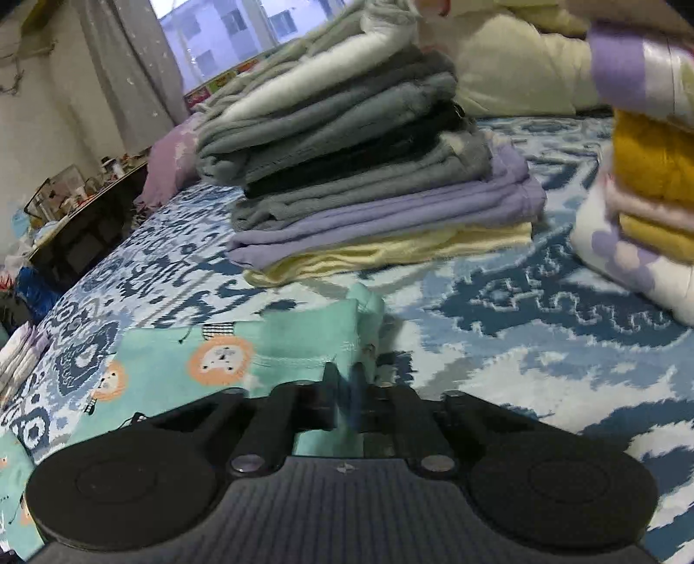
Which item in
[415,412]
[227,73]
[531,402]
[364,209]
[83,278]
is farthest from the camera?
[227,73]

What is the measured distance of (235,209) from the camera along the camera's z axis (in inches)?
12.92

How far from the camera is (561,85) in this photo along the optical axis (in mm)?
400

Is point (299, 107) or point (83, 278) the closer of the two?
point (299, 107)

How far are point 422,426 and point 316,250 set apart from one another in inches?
9.05

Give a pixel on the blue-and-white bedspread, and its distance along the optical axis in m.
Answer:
[542,347], 0.167 m

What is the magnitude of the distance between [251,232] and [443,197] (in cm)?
17.9

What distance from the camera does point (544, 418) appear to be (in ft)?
0.445

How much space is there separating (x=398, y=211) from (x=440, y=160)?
0.055m

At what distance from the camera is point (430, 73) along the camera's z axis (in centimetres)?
20.8

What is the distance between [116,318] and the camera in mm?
412

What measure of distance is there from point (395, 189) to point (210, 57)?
1.774 meters

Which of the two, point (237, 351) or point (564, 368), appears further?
point (237, 351)

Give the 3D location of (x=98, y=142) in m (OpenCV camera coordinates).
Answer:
(-1.680, -1.035, 1.563)

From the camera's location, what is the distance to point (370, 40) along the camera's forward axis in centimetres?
18.3

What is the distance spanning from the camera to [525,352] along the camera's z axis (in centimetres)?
17.0

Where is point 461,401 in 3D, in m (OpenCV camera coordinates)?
(0.032, 0.029, 0.081)

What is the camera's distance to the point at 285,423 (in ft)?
0.230
